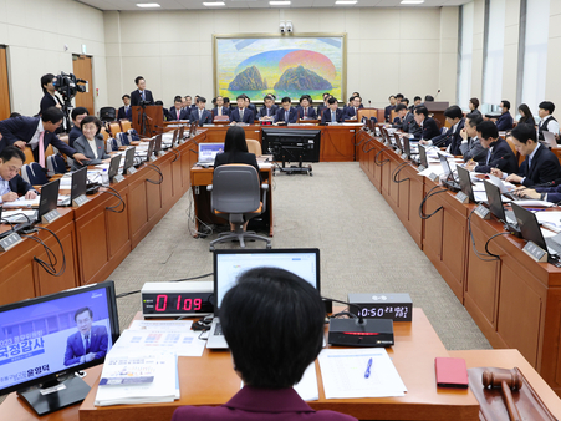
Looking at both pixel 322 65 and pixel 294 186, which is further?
pixel 322 65

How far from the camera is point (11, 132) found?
21.3 feet

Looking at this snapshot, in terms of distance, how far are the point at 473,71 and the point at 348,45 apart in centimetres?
339

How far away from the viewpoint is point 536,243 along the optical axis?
303 cm

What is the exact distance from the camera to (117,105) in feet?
54.9

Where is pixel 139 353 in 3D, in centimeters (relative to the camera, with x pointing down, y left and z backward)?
(44, 44, -191)

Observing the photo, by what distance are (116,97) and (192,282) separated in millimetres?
15028

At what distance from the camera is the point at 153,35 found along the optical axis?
1642 centimetres

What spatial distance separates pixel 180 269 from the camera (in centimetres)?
528

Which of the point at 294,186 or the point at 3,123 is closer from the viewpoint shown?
the point at 3,123

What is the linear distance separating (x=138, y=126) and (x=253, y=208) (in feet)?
28.0

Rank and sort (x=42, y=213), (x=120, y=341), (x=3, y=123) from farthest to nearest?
1. (x=3, y=123)
2. (x=42, y=213)
3. (x=120, y=341)

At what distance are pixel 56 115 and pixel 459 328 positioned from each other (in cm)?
408

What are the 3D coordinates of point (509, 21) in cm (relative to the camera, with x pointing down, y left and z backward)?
(-377, -459, -1257)

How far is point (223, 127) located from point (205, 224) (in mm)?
5252

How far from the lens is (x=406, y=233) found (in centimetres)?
645

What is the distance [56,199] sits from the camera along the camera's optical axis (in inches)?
160

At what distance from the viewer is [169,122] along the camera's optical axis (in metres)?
13.4

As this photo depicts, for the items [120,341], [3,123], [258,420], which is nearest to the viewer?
[258,420]

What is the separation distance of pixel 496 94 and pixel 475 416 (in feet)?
42.6

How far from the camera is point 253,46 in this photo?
16.5m

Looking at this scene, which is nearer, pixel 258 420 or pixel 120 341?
pixel 258 420

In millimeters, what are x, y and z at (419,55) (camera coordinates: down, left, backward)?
(-4113, -3702, -16628)
